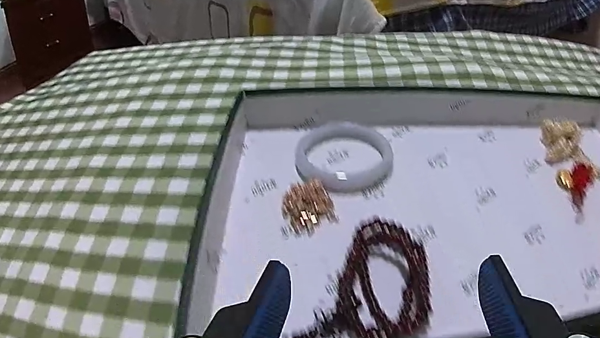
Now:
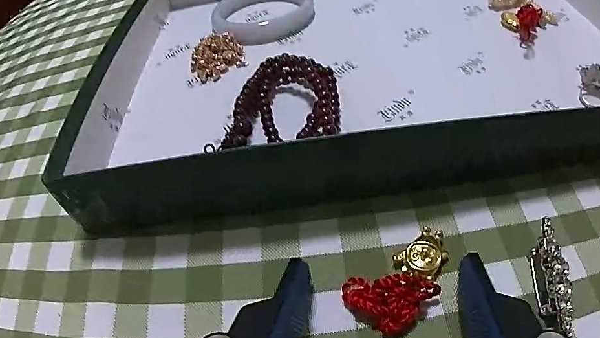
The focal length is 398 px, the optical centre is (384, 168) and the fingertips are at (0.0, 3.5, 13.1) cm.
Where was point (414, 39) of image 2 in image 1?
[484, 201]
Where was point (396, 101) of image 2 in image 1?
[473, 273]
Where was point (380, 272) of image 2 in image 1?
out of view
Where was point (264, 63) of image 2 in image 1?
[360, 229]
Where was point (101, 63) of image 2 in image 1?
[203, 205]
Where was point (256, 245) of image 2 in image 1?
out of view
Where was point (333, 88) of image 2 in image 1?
[423, 262]
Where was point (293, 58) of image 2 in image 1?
[385, 225]
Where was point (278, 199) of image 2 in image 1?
out of view
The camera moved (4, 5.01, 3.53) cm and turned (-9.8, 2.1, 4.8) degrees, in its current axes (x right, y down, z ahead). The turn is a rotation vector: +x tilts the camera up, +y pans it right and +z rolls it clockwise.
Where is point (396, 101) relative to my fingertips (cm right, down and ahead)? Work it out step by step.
Match in image 1: (473, 273)
Lens distortion: small
With the camera's turn undone = (473, 273) rotated by (9.8, -2.1, -4.8) degrees = (461, 195)
Parallax in y = 195 - 101 = 94 px
Pixels from centre = 195 - 168 = 27 px
Depth = (focal length × move down - pixels from centre × move ahead) / parallax = (398 × 5.01 - 27 × 3.53) / 94 = (1993.98 - 95.31) / 94 = 1898.67 / 94 = 20.2 cm
Right of the camera = (x - centre x) × depth / focal length = (396 - 384) × 20.2 / 398 = 0.6 cm
Down from the camera = (y - centre y) × depth / focal length = (101 - 168) × 20.2 / 398 = -3.4 cm
From the fingertips = (right, down, depth) - fingertips = (0.6, -3.4, 20.2) - (0.0, 3.5, 13.1) = (0.6, -6.9, 7.1) cm
Between the fingers? no
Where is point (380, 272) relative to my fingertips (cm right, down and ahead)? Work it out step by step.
Match in image 1: out of view, so can't triangulate
Depth ≈ 13.3 cm
Right of the camera = (x - centre x) × depth / focal length = (380 - 384) × 13.3 / 398 = -0.1 cm
Down from the camera = (y - centre y) × depth / focal length = (272 - 168) × 13.3 / 398 = 3.5 cm
From the fingertips = (right, down, depth) - fingertips = (-0.1, 3.5, 13.3) - (0.0, 3.5, 13.1) = (-0.1, 0.0, 0.2) cm
Between the fingers? yes
